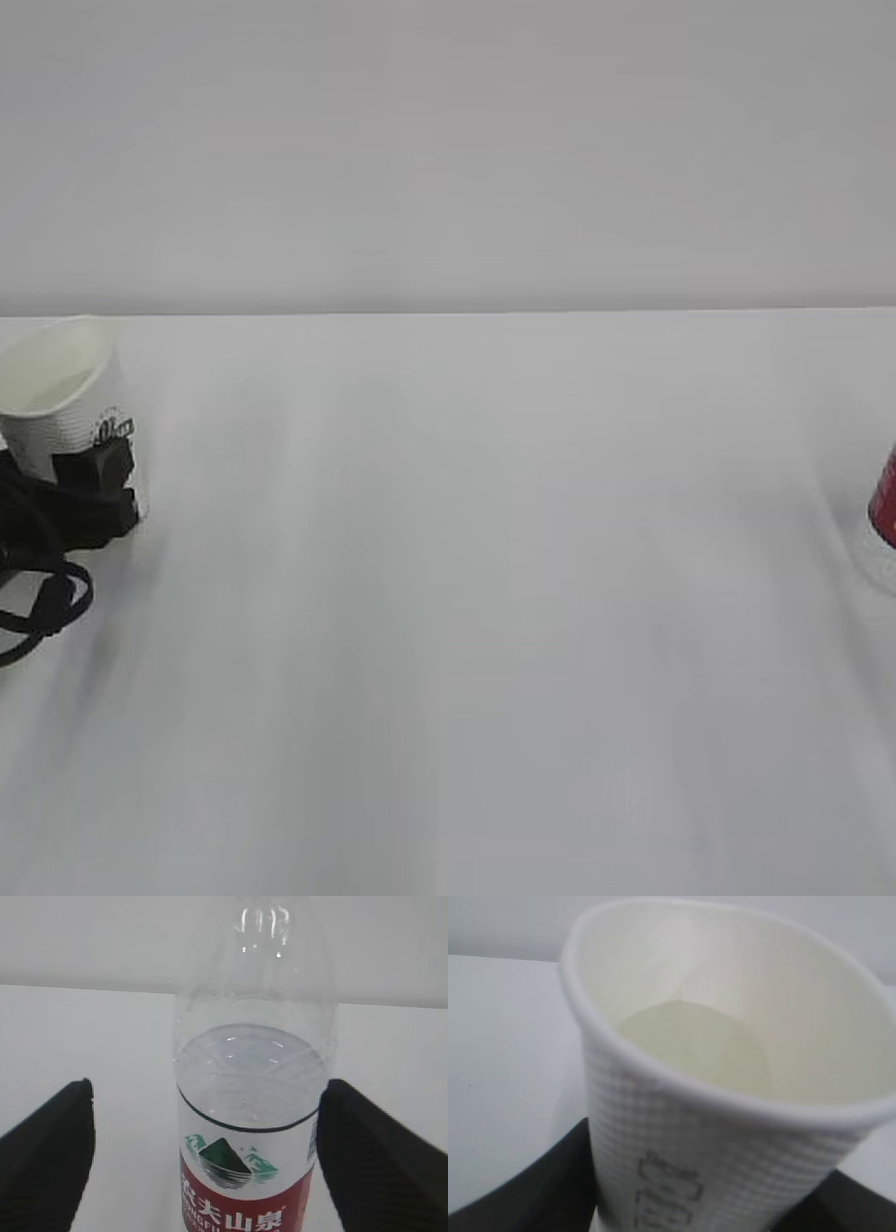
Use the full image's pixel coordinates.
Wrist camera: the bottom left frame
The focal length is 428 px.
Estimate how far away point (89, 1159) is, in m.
0.111
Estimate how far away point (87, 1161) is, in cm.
11.0
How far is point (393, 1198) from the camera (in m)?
0.078
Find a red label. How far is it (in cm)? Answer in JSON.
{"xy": [245, 1210], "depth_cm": 17.4}
